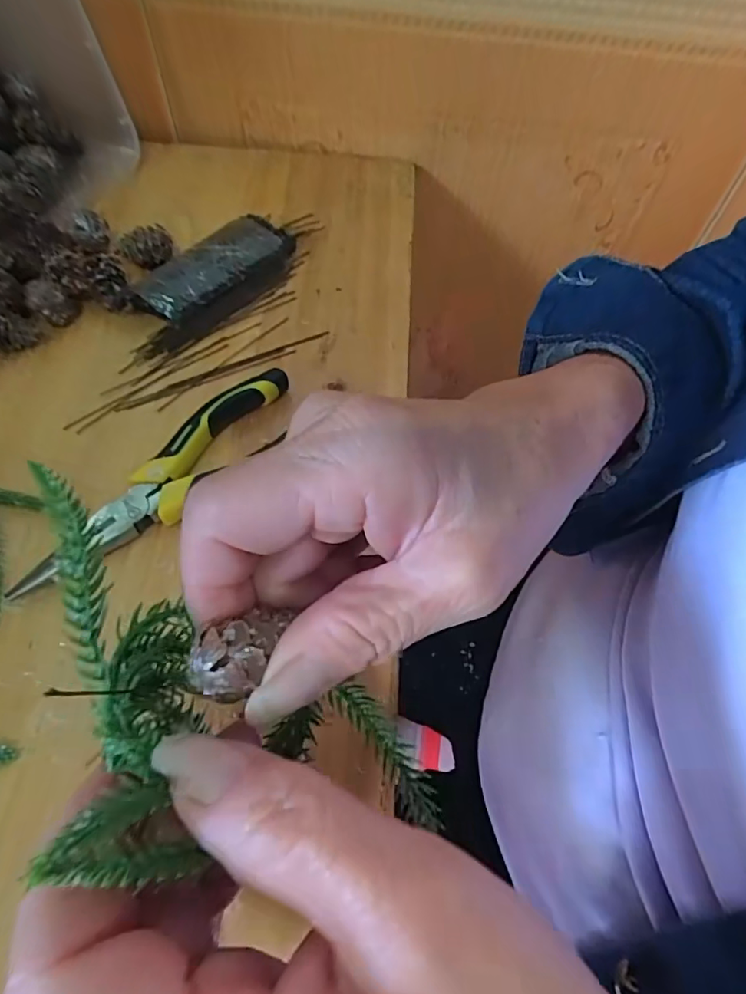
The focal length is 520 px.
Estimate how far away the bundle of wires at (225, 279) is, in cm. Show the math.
Edges: (140, 347), (317, 229)
Real span ~ 13.3 cm
Apparent span = sqrt((317 - 140)**2 + (347 - 229)**2) = 213 px
Depth = focal length * real span / apparent span = 520 * 13.3 / 213 = 32.5 cm
